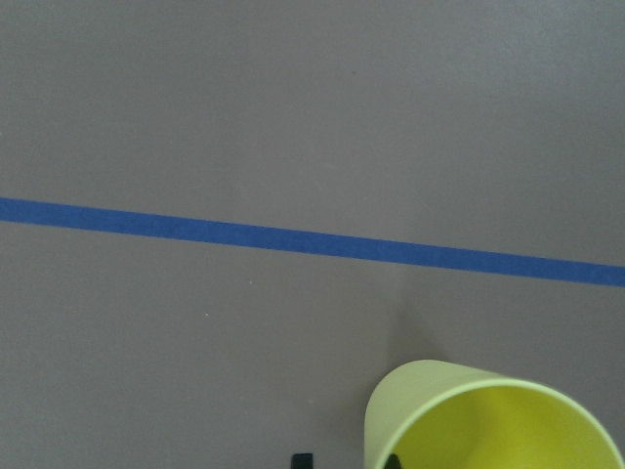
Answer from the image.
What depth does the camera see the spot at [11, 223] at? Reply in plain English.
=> Approximately 19 centimetres.
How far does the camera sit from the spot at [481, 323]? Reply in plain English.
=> The depth is 22 centimetres.
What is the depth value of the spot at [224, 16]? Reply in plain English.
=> Around 21 centimetres.
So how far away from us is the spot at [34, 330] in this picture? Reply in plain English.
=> 19 centimetres from the camera.
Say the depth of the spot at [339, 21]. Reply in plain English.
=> Roughly 21 centimetres.
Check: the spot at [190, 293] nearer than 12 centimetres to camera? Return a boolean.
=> false
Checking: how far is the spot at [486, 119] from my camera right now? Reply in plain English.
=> I'd say 22 centimetres.
